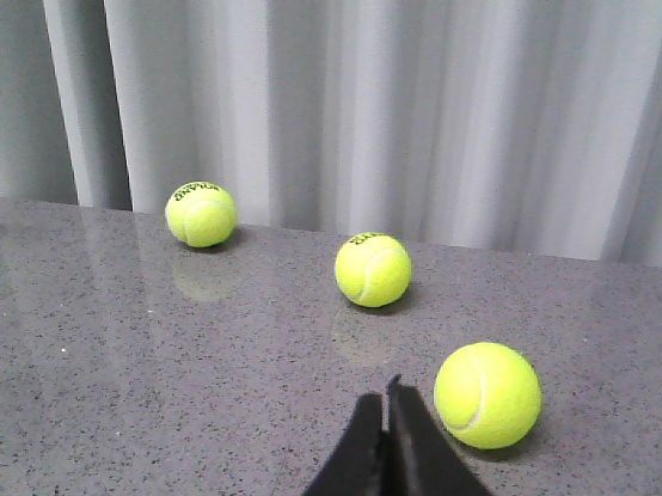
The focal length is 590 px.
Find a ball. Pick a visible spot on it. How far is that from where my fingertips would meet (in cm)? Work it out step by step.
Where the fingertips would meet: at (393, 434), depth ≈ 11.7 cm
Ball: at (486, 393), depth ≈ 35.3 cm
Ahead = object depth − fingertip depth = 35.3 − 11.7 = 23.6 cm
Right of the fingertips ≈ 6.2 cm
Down from the fingertips ≈ 4.0 cm
Distance = √(ahead² + right² + down²) = √(23.6² + 6.2² + 4.0²) = 24.7 cm
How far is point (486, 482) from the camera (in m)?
0.358
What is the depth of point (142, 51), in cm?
62.2
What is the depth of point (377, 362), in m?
0.458
